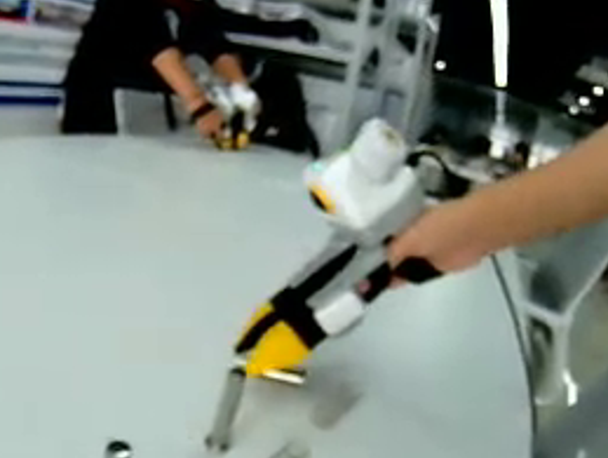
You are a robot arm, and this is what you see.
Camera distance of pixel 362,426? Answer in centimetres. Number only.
35.9
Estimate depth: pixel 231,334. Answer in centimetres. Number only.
43.7
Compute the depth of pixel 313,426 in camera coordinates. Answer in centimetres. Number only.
34.2
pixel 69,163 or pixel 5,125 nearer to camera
pixel 69,163
